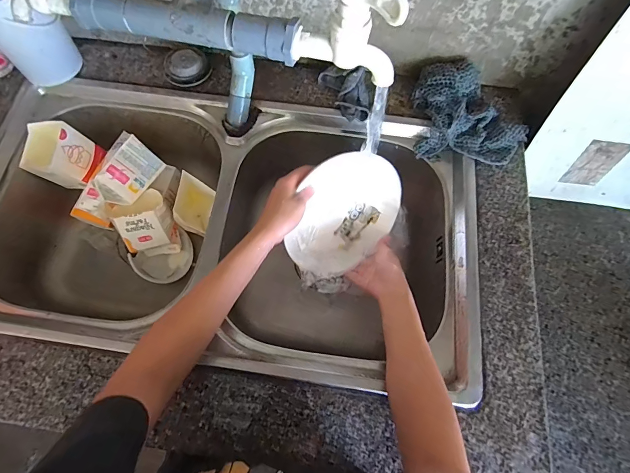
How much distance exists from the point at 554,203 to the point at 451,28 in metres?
0.36

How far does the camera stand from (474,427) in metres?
0.44

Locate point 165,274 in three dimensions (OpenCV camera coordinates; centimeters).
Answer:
(-26.8, 6.9, 61.5)

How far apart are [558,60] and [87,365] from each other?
2.557 feet

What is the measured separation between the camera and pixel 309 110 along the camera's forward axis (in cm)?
57.9

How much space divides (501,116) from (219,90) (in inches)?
17.81

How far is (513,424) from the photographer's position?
442 millimetres

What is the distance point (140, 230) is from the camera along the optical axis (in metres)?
0.56

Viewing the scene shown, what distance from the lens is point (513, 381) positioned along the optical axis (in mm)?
458

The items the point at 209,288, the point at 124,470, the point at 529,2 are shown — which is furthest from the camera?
the point at 529,2

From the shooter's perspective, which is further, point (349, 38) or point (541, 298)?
point (541, 298)

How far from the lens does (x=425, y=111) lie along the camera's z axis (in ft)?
1.88

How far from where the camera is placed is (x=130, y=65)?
58.8 cm

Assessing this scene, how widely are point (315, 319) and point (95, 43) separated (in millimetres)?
624

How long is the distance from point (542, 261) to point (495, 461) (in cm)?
35.1

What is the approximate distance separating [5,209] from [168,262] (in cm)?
25.4

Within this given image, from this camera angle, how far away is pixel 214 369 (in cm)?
43.3

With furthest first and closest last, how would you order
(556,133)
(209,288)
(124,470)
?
(556,133), (209,288), (124,470)

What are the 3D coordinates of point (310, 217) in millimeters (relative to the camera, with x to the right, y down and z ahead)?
(-9, -29, 526)

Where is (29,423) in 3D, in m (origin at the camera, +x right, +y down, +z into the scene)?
(-0.339, 0.221, 0.396)

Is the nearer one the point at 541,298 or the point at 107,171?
the point at 107,171

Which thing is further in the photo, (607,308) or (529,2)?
(607,308)

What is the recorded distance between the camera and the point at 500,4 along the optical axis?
0.49 m
